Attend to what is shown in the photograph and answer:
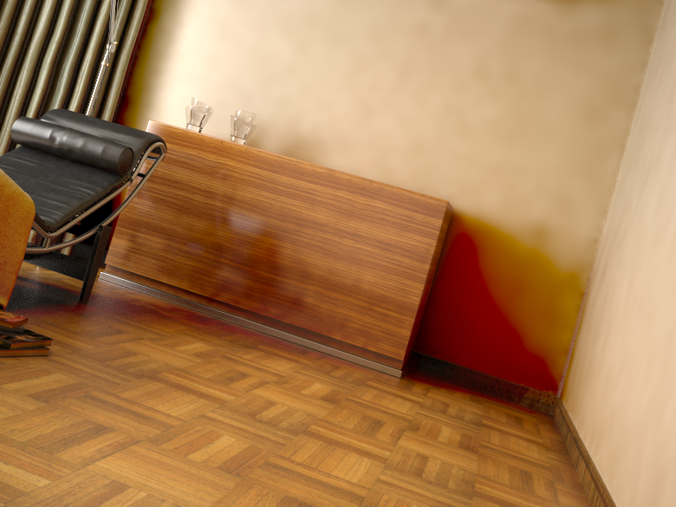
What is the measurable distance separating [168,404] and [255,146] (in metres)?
2.46

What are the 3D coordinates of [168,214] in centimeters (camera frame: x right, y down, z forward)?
(-90, -21, 407)

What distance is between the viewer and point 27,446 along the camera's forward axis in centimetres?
163

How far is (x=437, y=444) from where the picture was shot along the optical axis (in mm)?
2696

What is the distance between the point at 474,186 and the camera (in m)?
4.18

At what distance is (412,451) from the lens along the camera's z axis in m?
2.50

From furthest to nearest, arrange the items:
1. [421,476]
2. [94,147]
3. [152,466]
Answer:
[94,147] → [421,476] → [152,466]

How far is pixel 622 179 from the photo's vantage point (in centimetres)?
382

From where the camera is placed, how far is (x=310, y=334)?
12.9 feet

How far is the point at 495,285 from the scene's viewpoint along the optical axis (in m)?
4.15

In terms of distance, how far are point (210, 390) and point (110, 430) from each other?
0.65m

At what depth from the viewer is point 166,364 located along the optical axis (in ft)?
8.80

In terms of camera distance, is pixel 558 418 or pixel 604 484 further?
pixel 558 418

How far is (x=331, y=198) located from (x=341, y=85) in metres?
0.83

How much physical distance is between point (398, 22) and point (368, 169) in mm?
866

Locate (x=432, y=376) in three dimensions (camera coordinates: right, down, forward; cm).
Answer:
(50, 65, 416)

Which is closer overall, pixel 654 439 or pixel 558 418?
pixel 654 439

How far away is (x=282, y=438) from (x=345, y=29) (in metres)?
2.81

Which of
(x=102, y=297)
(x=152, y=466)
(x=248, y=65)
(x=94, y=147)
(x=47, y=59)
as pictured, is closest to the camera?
(x=152, y=466)

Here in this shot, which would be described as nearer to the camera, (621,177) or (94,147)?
(94,147)

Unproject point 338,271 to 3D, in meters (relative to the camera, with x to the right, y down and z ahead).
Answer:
(0.00, 0.09, 3.87)

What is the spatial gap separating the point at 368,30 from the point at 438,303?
1.61 m

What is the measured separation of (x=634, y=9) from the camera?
13.2 feet
